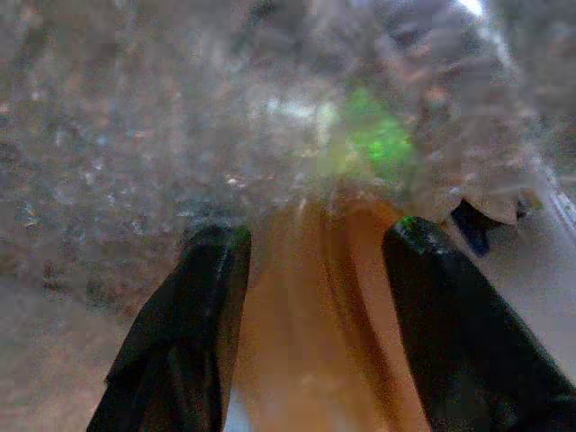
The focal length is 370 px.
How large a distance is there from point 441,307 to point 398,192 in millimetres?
44

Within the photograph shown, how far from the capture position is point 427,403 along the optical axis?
0.233ft

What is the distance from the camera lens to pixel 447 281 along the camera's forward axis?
7.0 cm

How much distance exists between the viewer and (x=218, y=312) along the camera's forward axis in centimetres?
6.3

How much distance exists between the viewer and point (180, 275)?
0.232ft

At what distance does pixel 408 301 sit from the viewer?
0.082 meters

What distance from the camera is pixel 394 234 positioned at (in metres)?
0.093

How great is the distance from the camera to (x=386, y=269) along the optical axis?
0.324 feet

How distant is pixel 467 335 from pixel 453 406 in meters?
0.013

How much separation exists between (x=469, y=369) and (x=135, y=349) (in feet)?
0.181

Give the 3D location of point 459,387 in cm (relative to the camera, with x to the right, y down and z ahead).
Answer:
(2.9, 3.0, 6.2)

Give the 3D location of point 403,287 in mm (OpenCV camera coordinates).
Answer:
(26, 17, 85)

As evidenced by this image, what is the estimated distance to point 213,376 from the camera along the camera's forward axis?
0.205 feet

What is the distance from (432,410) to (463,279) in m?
0.026

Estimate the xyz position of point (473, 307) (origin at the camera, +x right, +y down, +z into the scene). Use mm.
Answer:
(32, 17, 64)

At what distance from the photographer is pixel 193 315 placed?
6.2cm
